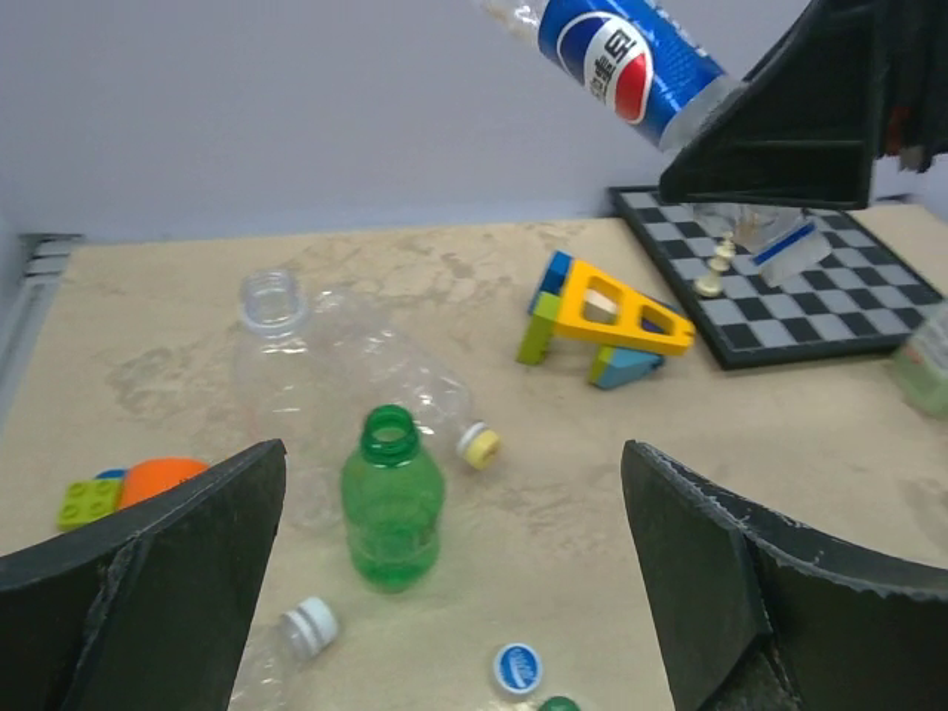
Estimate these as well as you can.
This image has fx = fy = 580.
(1) For a person facing the camera, which one is on their left, the yellow cap located at (482, 448) or the white cap located at (311, 625)?
Solution: the yellow cap
(2) Which way should I push the white cap located at (311, 625) to get it closer to the blue cap located at (519, 667): right or left, from the camera's view?
Solution: right
(3) Putting the green block located at (91, 502) and the blue cap located at (519, 667) in a lunchbox without changing their sideways order in the image, on which side does the blue cap located at (519, 667) end up: right or left?
Solution: right
(4) Turn this picture upside down. Is the green block located at (91, 502) then on the left or right of the yellow cap located at (482, 448)?
Solution: right
(5) A scanner reads this picture one horizontal line at a time, beginning with the bottom line. Which of the green bottle located at (393, 482) or the white cap located at (311, 625) does it reach first?
Solution: the white cap
